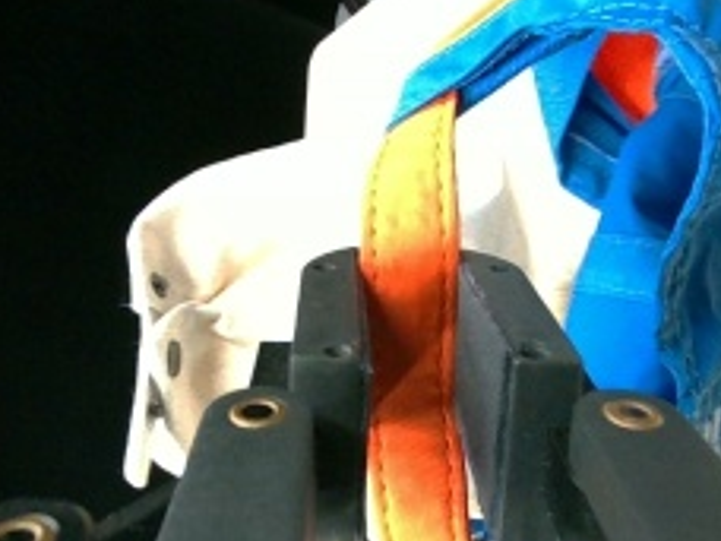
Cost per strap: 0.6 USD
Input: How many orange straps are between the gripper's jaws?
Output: One strap
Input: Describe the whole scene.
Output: A dark gripper has its two jaws on either side of a stitched strap that shades from yellow to orange. Behind it are pieces of cream and bright blue fabric, with a bit of red-orange showing at the upper right. The left side of the background is black.
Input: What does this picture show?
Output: It shows a close-up of a dark gripper around a stitched orange strap, with cream and blue fabric behind it.
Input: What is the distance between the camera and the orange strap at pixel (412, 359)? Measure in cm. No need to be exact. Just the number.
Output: 11
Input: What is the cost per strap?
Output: The cost per strap is 0.6 USD.
